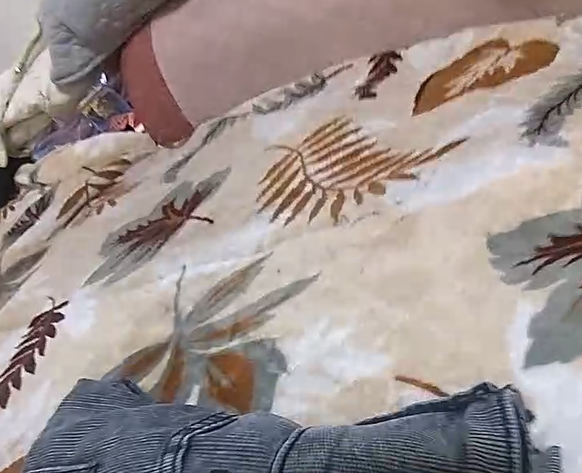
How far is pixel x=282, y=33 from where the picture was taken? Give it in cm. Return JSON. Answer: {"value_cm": 57.4}
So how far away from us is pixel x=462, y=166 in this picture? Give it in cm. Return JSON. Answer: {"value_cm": 30.7}
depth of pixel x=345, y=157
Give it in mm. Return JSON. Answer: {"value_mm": 386}
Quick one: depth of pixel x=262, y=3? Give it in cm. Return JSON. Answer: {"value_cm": 56.8}
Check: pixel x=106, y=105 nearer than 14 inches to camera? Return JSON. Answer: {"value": false}
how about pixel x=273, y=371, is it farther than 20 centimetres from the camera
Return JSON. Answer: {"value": true}
